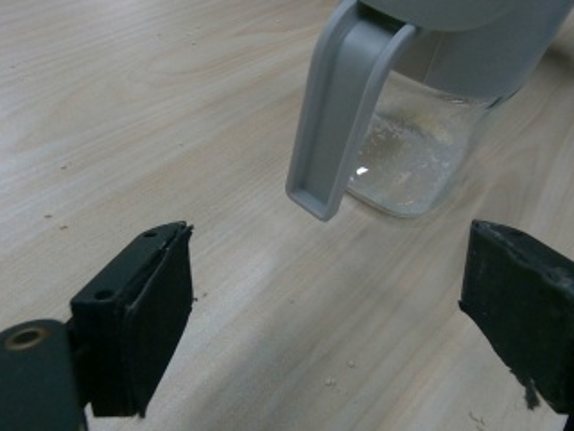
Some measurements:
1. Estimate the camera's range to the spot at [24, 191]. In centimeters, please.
The depth is 17.0 centimeters.
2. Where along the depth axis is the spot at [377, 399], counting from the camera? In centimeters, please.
13.1 centimeters from the camera.
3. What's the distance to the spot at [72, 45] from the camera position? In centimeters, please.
Roughly 24.1 centimeters.
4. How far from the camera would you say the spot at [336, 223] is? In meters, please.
The spot at [336, 223] sits about 0.176 meters away.
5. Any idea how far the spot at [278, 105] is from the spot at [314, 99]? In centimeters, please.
approx 10.8 centimeters
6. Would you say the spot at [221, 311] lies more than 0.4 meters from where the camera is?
nope
